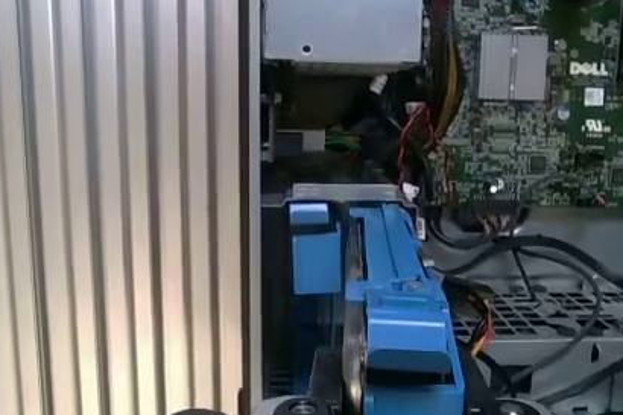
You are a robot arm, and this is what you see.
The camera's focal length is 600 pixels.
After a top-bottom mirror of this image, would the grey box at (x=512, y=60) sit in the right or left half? right
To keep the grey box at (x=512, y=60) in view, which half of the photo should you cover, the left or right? left
